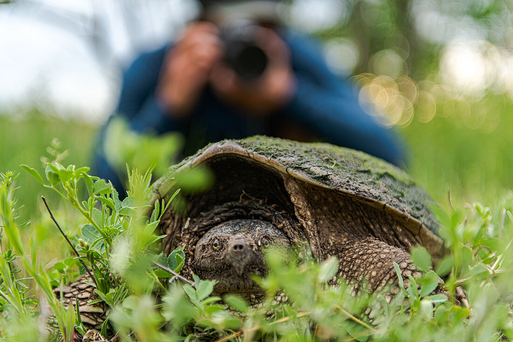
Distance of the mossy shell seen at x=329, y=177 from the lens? About 49.7 cm
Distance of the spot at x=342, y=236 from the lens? About 53.0 cm
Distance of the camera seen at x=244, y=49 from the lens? About 86.5 cm
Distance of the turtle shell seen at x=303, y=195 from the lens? About 51.9 cm
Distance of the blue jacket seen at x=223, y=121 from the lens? About 108.8 cm
